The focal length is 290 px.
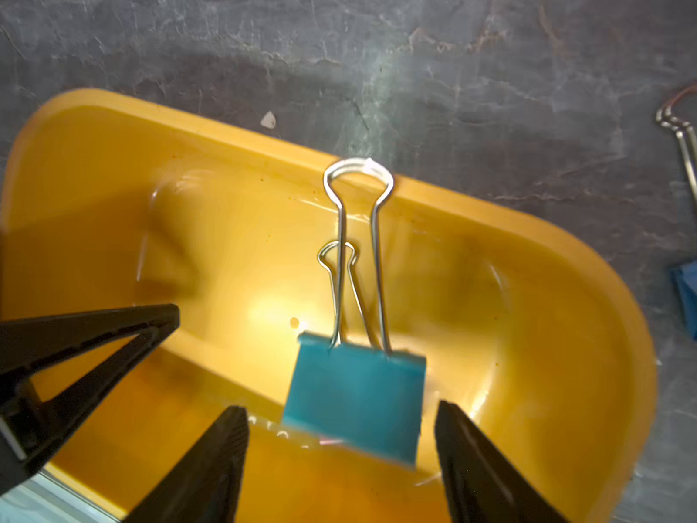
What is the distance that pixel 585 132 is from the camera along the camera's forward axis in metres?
0.135

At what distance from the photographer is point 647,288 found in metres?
0.138

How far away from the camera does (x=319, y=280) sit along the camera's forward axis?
0.167 m

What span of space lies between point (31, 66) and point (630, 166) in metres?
0.359

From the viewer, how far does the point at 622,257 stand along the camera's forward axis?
0.455 ft

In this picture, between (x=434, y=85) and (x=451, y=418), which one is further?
(x=434, y=85)

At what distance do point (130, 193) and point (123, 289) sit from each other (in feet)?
0.194

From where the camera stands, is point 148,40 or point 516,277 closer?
point 516,277

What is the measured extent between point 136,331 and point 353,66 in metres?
0.167

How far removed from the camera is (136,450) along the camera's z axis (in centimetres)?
16.7

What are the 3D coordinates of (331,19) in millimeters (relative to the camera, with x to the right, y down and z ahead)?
(-9, -118, 152)

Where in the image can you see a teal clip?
(353,404)

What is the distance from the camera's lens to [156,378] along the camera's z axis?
195 millimetres

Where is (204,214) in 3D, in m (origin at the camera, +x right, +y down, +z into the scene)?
(-0.089, -0.027, 0.177)

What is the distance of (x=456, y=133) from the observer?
0.145m

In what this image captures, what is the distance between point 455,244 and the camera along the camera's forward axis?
0.151m

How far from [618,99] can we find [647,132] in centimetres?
1.8

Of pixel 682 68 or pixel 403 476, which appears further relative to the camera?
pixel 403 476
